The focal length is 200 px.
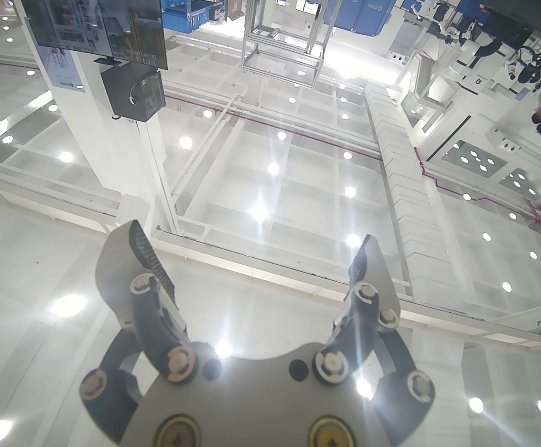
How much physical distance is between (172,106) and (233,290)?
417.5 cm

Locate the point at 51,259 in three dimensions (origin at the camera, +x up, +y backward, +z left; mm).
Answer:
(-489, -2695, 2989)

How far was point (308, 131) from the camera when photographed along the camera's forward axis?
4.69m

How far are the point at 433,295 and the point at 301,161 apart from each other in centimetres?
322.2

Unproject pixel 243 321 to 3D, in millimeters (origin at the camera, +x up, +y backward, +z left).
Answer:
(-1321, -2776, 241)

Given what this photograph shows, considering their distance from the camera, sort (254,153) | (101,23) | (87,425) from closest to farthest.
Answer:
(101,23) < (87,425) < (254,153)

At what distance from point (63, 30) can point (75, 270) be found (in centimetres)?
290.6

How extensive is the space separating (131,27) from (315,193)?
348.6cm

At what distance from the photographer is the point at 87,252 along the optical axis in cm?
287.5

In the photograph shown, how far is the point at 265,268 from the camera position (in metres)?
2.55

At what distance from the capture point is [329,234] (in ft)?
11.19

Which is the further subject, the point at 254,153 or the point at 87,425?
the point at 254,153

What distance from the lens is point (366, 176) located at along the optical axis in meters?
4.57

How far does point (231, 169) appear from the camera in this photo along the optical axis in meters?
4.01

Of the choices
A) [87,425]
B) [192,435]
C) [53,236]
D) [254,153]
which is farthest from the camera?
[254,153]

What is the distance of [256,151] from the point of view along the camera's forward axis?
4.27 m

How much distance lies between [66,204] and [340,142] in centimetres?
519.9

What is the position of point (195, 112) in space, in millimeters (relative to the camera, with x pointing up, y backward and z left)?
(2525, -4449, 1470)

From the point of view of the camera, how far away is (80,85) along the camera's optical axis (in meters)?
1.17

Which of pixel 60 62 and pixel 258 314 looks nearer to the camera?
pixel 60 62

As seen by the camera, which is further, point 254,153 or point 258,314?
point 254,153

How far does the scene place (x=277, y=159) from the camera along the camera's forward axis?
13.774 ft

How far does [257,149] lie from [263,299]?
3.02 meters
